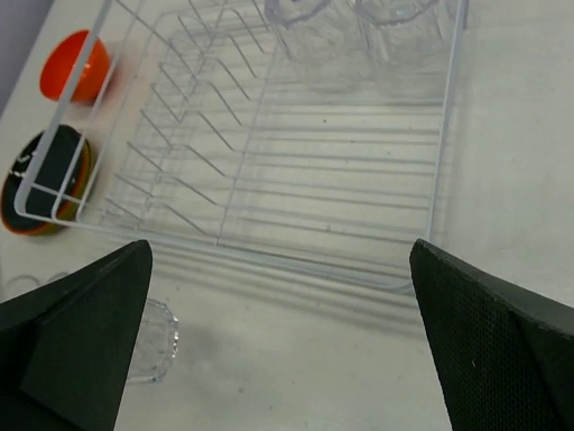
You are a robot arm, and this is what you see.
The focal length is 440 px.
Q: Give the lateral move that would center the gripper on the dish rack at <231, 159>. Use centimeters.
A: 5 to the left
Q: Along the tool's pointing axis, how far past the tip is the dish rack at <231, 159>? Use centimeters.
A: 25
